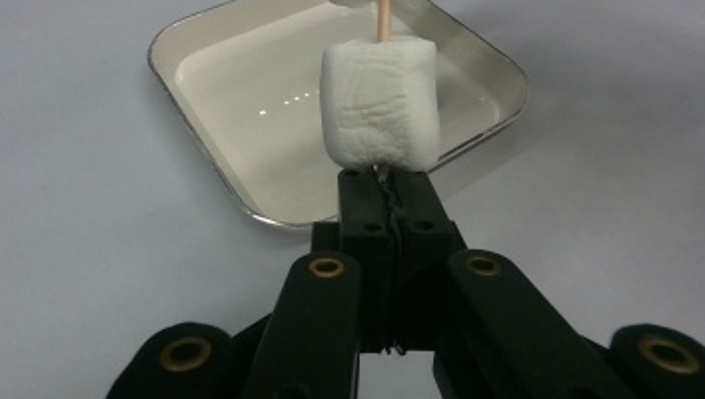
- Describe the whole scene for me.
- A black gripper reaches up from the bottom of the frame, with its jaws closed at the lower end of a white marshmallow on a thin wooden stick. Behind it is a shallow off-white tray with a dark metallic-looking rim, sitting on a plain light grey surface. Part of another white object is cut off at the top edge, by the stick.
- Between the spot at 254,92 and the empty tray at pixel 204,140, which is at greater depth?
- the spot at 254,92
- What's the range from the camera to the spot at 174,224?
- 7.1 inches
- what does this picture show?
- A black gripper at a marshmallow on a wooden stick, in front of a shallow off-white tray on a light grey surface.
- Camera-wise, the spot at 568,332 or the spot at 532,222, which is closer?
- the spot at 568,332
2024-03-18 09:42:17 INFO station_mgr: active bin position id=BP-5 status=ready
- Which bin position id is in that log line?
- The bin position id is BP-5.
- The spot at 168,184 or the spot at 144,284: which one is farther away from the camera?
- the spot at 168,184
